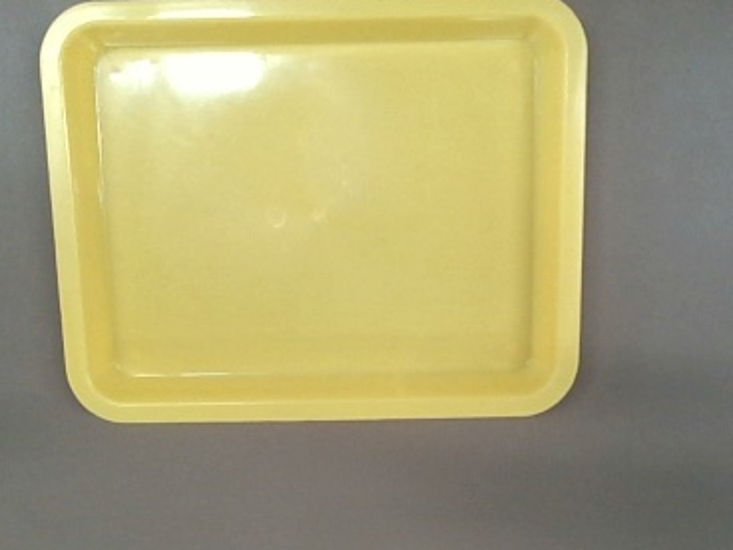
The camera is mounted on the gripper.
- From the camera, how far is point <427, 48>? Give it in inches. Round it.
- 20 in.
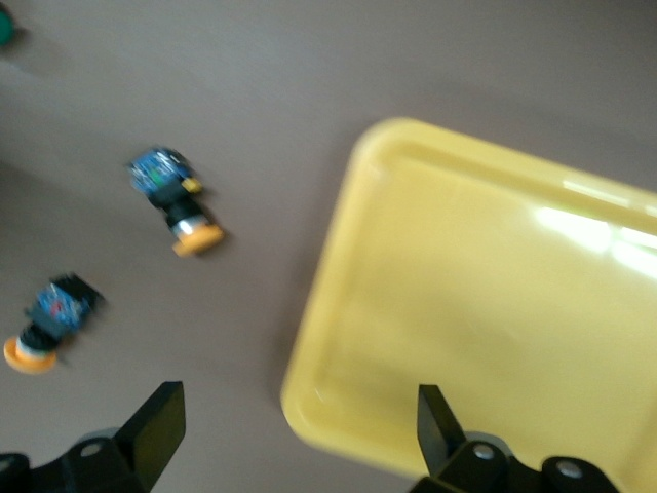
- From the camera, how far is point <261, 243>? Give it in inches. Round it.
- 13 in.
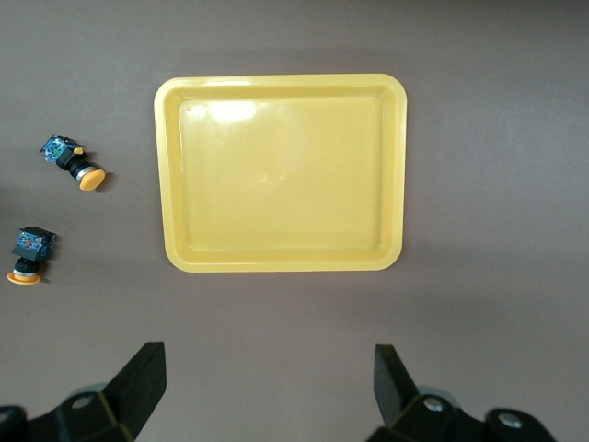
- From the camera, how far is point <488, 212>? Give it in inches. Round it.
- 20 in.
